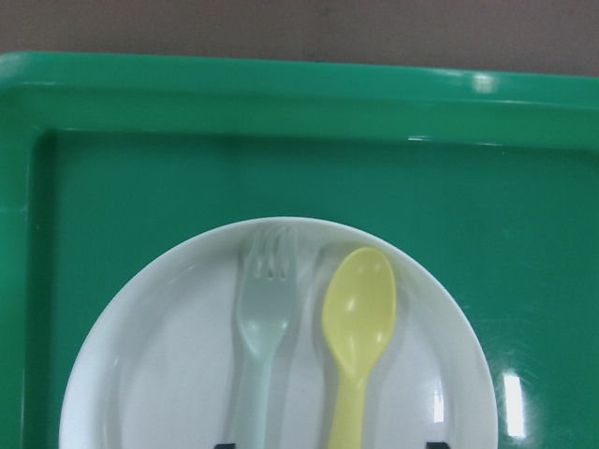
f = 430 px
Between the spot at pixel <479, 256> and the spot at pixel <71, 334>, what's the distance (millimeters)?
About 200mm
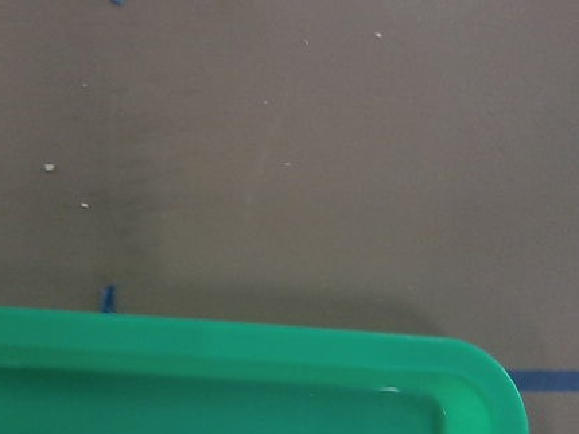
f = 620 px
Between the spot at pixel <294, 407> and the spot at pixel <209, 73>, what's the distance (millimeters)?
About 158mm
